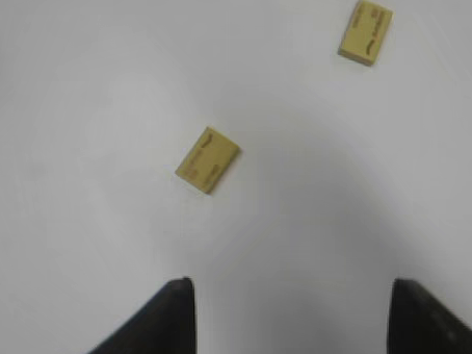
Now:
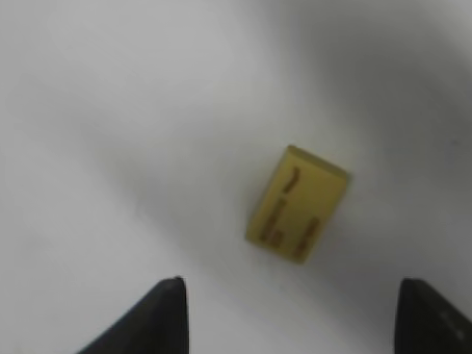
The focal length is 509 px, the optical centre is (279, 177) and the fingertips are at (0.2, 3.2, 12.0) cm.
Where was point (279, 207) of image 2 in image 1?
[197, 155]
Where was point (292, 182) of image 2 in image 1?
[207, 142]
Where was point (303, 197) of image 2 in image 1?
[211, 151]
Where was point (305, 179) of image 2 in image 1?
[214, 142]
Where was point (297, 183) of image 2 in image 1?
[210, 143]
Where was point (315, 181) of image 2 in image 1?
[220, 144]
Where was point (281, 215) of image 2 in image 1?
[198, 160]
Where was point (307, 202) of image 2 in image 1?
[213, 154]
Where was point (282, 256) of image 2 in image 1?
[196, 186]
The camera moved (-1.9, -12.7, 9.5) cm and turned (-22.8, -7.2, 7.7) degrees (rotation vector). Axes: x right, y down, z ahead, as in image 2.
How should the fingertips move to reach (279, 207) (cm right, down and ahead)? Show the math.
Same point in image 1: (197, 155)
Lens distortion: small
With the camera's turn undone = (197, 155) rotated by (22.8, 7.2, -7.7) degrees = (240, -53)
Shift in y = -53 - 207 = -260 px
Pixels from centre = -53 - 177 = -230 px
Depth = (focal length · move down - pixels from centre · move ahead) / shift = (509 · (-12.7) - (-230) · 9.5) / (-260) = (-6464.3 - (-2185)) / (-260) = -4279.3 / (-260) = 16.5 cm
Right of the camera = (x - centre x) · depth / focal length = (279 - 279) · 16.5 / 509 = 0.0 cm
Down from the camera = (y - centre y) · depth / focal length = (207 - 177) · 16.5 / 509 = 1.0 cm
Offset = (right, down, depth) - fingertips = (0.0, 1.0, 16.5) - (0.2, 3.2, 12.0) = (-0.2, -2.2, 4.5) cm
If I closed now, would that point be between the fingertips? no
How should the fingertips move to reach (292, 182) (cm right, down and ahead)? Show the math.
Same point in image 1: (207, 142)
Lens distortion: small
With the camera's turn undone = (207, 142) rotated by (22.8, 7.2, -7.7) degrees = (249, -70)
Shift in y = -70 - 182 = -252 px
Pixels from centre = -70 - 177 = -247 px
Depth = (focal length · move down - pixels from centre · move ahead) / shift = (509 · (-12.7) - (-247) · 9.5) / (-252) = (-6464.3 - (-2346.5)) / (-252) = -4117.8 / (-252) = 16.3 cm
Right of the camera = (x - centre x) · depth / focal length = (292 - 279) · 16.3 / 509 = 0.4 cm
Down from the camera = (y - centre y) · depth / focal length = (182 - 177) · 16.3 / 509 = 0.2 cm
Offset = (right, down, depth) - fingertips = (0.4, 0.2, 16.3) - (0.2, 3.2, 12.0) = (0.2, -3.0, 4.3) cm
If I closed now, would that point be between the fingertips? no
